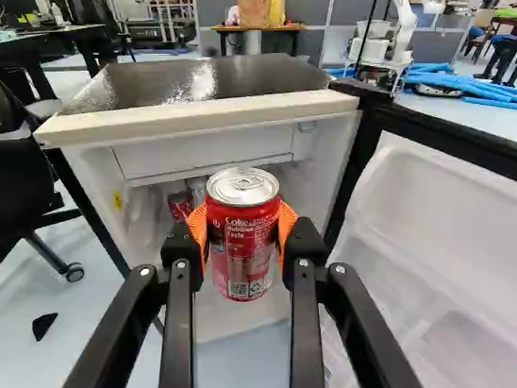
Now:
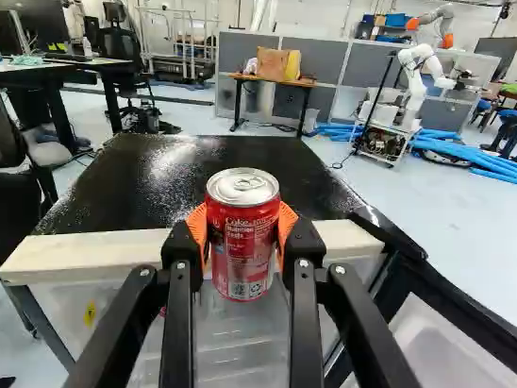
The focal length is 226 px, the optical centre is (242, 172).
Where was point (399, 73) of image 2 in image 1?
[388, 4]
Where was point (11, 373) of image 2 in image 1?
[53, 310]
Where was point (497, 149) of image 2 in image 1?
[489, 76]
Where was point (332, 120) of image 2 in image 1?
[323, 66]
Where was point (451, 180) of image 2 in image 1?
[444, 111]
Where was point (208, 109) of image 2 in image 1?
hidden
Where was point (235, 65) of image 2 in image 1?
[216, 19]
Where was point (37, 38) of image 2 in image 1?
[4, 12]
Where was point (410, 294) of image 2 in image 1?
[383, 132]
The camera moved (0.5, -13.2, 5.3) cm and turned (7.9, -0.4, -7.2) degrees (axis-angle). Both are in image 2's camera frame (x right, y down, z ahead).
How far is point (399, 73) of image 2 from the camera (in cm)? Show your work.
Same point in image 1: (388, 4)
Lens distortion: small
Without the rotation = (388, 4) rotated by (-7.9, 0.4, 7.2) degrees = (395, 65)
Parallax in y = 65 − 73 = -8 px, too small to triangulate
Depth by eye ≈ 259.0 cm
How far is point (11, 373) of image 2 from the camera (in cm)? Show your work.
Same point in image 1: (53, 310)
Lens distortion: too large to triangulate
Depth by eye ≈ 71.2 cm
